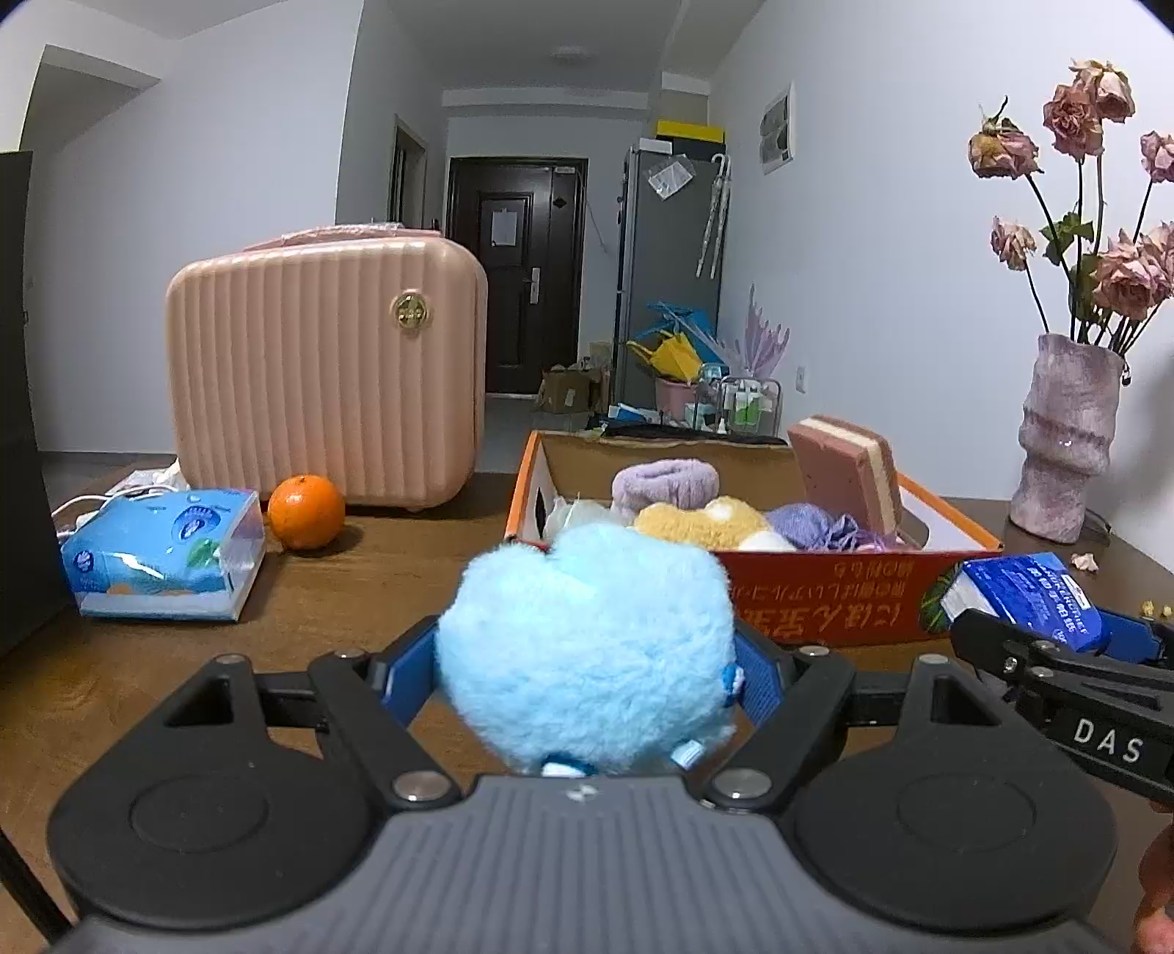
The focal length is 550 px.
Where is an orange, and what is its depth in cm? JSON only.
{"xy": [307, 511], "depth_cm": 37.4}
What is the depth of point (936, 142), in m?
0.883
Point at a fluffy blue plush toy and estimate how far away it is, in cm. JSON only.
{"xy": [588, 646], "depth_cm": 10.7}
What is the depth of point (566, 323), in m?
4.591
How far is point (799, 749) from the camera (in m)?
0.067
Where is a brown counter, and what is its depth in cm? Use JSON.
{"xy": [367, 588], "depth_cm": 35.1}
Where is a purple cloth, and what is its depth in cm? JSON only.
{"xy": [822, 529], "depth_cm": 36.4}
